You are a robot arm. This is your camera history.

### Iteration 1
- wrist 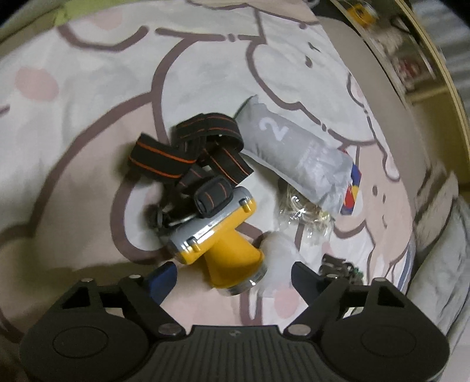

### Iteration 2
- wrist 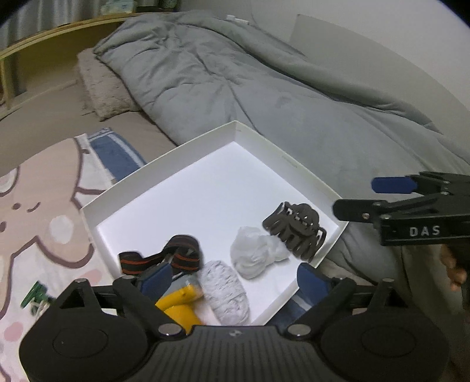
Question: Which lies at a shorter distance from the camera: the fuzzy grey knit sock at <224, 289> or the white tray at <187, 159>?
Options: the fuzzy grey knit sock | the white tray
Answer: the fuzzy grey knit sock

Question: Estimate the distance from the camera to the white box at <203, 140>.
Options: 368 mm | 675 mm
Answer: 368 mm

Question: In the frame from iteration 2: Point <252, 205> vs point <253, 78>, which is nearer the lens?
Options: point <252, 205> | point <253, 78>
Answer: point <252, 205>

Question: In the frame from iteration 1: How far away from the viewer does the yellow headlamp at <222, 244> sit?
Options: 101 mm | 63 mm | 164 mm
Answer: 164 mm

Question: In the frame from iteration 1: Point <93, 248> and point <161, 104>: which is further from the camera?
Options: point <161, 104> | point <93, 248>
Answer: point <161, 104>

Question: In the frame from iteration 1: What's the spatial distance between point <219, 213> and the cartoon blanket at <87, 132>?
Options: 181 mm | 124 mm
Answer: 124 mm

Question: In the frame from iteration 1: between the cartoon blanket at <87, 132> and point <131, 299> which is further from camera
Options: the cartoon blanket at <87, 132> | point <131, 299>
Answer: the cartoon blanket at <87, 132>

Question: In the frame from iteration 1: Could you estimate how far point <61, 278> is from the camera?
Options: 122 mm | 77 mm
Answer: 122 mm

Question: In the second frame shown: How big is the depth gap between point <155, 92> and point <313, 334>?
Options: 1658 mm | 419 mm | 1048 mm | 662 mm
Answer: 419 mm

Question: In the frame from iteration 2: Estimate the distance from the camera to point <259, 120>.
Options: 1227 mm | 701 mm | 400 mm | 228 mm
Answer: 400 mm

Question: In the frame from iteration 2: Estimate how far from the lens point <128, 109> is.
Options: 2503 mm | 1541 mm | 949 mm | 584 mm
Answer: 584 mm

